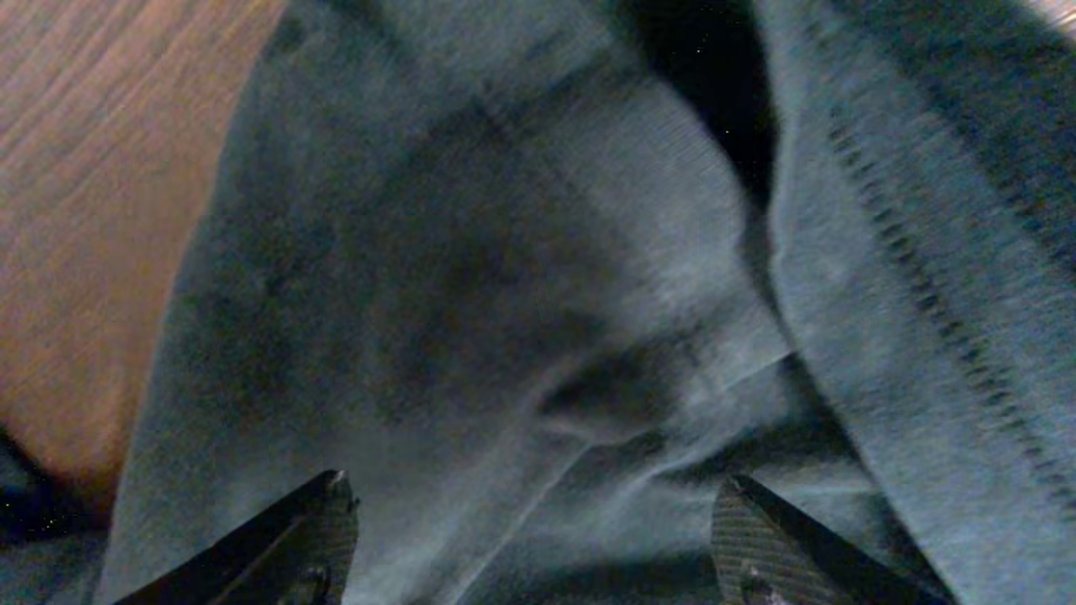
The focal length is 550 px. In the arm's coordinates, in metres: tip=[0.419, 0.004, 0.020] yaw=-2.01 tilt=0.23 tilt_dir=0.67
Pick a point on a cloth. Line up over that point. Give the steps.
Cloth: pixel (632, 249)
Where the gripper would land: (558, 420)
Offset right in the picture ≈ 0.013 m
Offset up in the picture ≈ 0.039 m
Picture right, in the arm's axes = (cos(yaw), sin(yaw)) = (cos(-2.01), sin(-2.01)) = (-0.425, -0.905)
Picture up, in the arm's axes = (-sin(yaw), cos(yaw)) = (0.905, -0.425)
Move = offset right * picture right + offset up * picture up = 0.013 * (-0.425, -0.905) + 0.039 * (0.905, -0.425) = (0.030, -0.028) m
Target = tip + move = (0.419, 0.004) + (0.030, -0.028) = (0.449, -0.024) m
Length of the move = sqrt(0.030^2 + (-0.028)^2) = 0.041 m
Already lined up (within 0.02 m)? 0.041 >= 0.02, so no
